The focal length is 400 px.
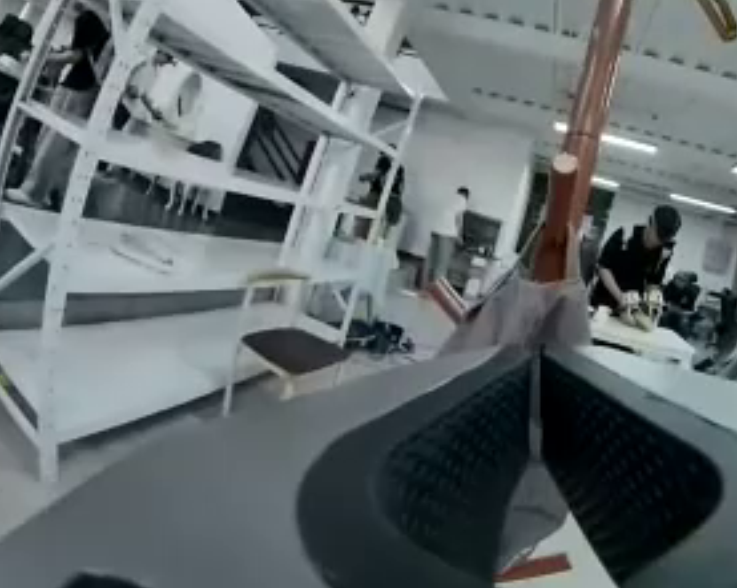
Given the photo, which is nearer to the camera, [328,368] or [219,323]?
[328,368]

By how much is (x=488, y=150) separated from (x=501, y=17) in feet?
8.14

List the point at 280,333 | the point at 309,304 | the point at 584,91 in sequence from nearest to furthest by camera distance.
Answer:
the point at 584,91, the point at 280,333, the point at 309,304

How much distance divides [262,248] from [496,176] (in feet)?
12.10

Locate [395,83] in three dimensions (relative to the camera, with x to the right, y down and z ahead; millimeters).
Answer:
(100, -1322, 2408)

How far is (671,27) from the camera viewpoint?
1840mm

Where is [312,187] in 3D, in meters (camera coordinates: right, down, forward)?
(-0.433, -0.756, 3.059)

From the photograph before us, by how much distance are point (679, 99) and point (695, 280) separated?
3003 mm

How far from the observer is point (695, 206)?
14.195 feet

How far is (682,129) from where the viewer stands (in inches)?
133.65

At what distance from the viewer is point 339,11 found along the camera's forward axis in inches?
62.53

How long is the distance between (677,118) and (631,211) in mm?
1925

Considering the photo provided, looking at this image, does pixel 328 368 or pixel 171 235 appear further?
pixel 171 235

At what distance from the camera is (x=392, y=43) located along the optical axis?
2.89 m

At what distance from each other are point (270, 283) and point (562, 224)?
181.2 cm

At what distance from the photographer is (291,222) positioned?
10.223 feet

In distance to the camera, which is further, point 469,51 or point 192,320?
point 469,51

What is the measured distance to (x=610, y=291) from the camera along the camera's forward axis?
2406mm

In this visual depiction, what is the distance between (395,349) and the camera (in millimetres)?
3324

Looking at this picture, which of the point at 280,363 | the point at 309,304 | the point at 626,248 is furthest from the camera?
the point at 309,304

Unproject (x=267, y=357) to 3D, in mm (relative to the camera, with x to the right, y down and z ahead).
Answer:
(-396, 254, 1751)

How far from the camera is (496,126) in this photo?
16.488ft

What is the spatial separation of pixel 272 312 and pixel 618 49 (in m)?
2.84
